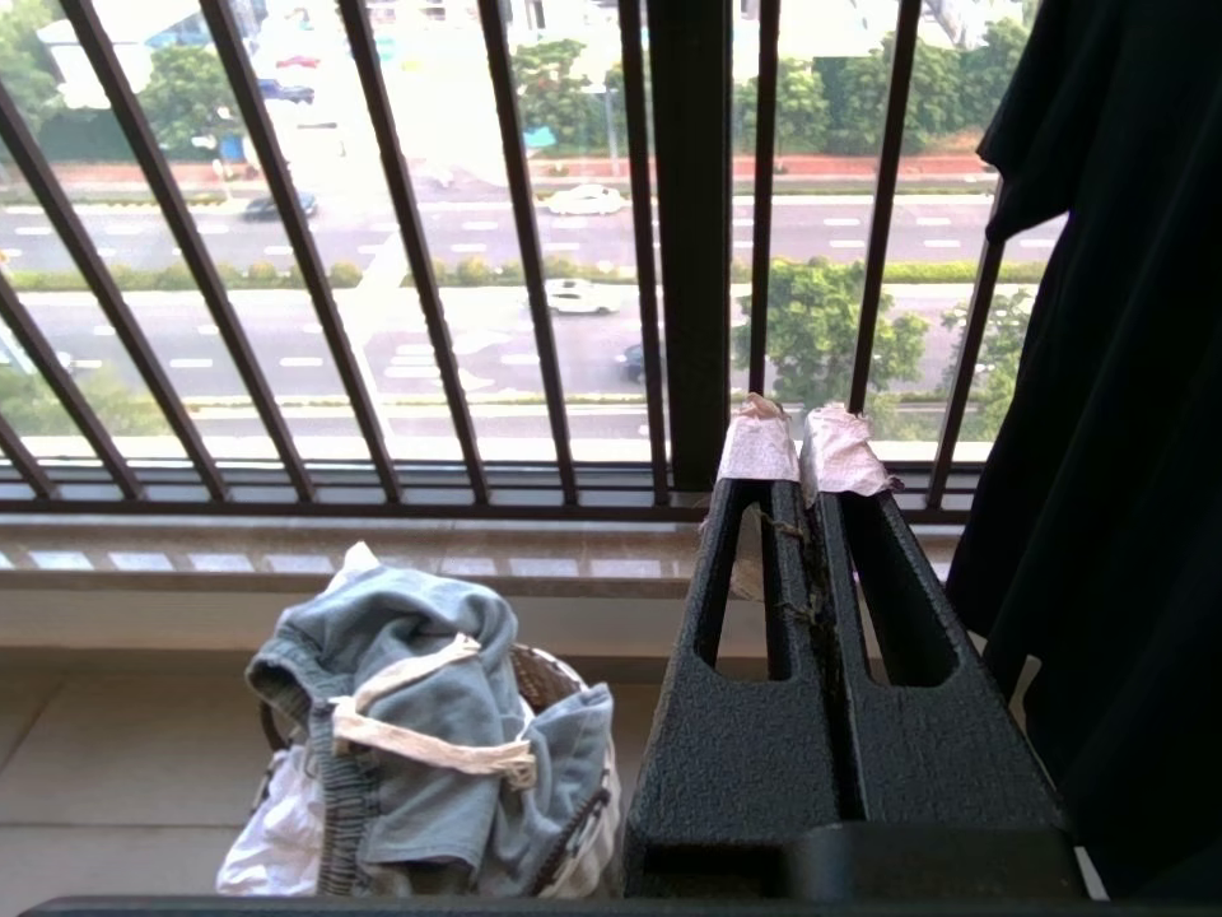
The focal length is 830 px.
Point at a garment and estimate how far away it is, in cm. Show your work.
Pixel: (385, 651)
Opposite edges: (308, 730), (609, 733)
Size in pixels = √((609 − 308)² + (733 − 730)²) = 301 px
Real size ≈ 29.4 cm
Depth = focal length × real size / size in pixels = 830 × 29.4 / 301 = 81.1 cm
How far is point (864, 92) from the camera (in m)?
0.803
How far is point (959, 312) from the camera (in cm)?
98.7
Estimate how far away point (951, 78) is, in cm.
79.1
